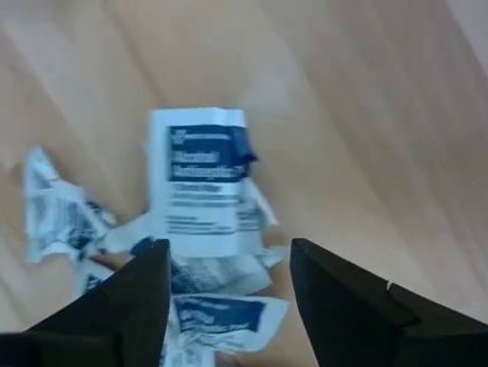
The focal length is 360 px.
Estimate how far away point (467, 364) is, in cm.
4.5
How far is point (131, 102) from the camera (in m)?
0.142
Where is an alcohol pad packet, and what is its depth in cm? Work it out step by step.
Position in the image: (230, 324)
Edge pixels: (177, 320), (279, 326)
Size in pixels = √((279 − 177)² + (326 − 320)²) = 102 px
Physical size ≈ 4.1 cm
Depth = focal length × physical size / size in pixels = 360 × 4.1 / 102 = 14.5 cm
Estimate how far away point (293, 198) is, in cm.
13.3
